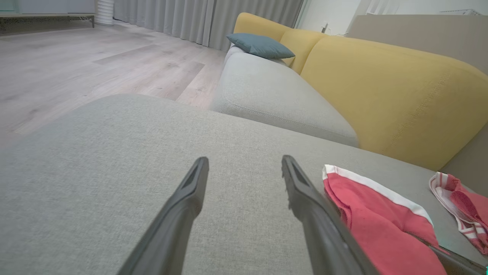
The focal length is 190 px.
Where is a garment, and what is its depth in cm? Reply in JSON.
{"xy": [373, 213], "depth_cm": 20.3}
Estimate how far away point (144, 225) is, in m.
0.176
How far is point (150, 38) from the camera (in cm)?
262.3
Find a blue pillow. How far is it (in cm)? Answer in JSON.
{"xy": [259, 46], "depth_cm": 155.8}
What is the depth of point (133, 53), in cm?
182.6
